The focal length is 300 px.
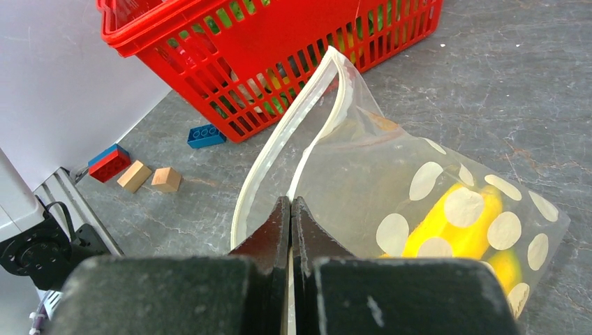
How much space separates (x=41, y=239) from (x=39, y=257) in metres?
0.02

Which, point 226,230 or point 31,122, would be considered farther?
point 31,122

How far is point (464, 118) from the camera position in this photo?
39.2 cm

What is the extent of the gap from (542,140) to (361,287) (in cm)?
42.2

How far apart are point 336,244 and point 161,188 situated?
17.95 inches

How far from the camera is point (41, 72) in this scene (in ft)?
1.80

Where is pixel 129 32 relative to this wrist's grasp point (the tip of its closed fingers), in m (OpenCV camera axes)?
(-0.156, -0.146, 0.135)

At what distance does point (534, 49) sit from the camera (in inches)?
16.27

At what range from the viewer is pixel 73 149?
641mm

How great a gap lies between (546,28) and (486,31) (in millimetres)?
73

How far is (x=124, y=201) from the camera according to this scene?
51.8cm

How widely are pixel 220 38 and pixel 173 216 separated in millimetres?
274

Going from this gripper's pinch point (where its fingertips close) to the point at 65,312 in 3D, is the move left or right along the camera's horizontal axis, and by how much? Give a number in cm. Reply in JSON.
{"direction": "left", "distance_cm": 2.2}

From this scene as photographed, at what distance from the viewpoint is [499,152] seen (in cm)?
35.4

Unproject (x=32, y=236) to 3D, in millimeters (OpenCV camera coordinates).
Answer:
(-301, 78, 344)

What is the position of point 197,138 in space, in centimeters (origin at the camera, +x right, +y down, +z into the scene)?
(-16.5, -5.1, 51.0)

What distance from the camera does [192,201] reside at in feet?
1.54

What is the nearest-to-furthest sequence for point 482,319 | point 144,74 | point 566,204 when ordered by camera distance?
1. point 482,319
2. point 566,204
3. point 144,74

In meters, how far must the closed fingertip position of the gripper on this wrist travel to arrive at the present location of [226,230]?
0.29

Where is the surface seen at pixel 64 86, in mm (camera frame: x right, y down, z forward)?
(-447, -159, 581)

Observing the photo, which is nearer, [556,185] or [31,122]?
[556,185]

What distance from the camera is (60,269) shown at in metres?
0.37

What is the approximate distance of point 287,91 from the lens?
44.2cm

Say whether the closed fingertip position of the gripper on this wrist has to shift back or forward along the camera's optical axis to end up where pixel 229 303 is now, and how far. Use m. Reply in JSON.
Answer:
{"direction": "back", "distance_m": 0.118}

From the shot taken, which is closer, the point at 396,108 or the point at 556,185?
the point at 556,185

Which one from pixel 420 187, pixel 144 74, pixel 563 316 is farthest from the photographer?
pixel 144 74

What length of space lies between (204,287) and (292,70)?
1.349 ft
